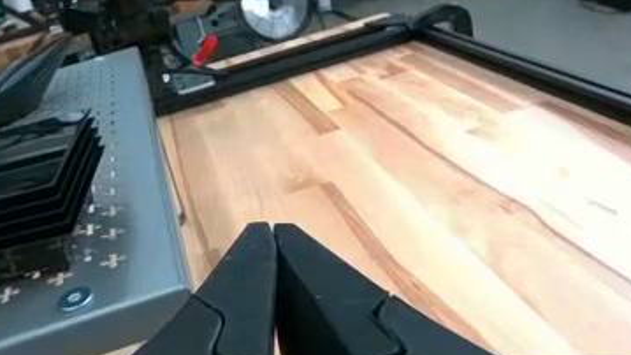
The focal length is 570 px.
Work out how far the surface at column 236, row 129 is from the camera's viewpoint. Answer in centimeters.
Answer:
It's roughly 64.2 centimeters from the lens.
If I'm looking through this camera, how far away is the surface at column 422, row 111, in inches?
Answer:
I'd say 23.0 inches.
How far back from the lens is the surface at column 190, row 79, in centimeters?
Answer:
Maybe 76.4 centimeters.
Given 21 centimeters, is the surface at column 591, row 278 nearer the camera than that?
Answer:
No
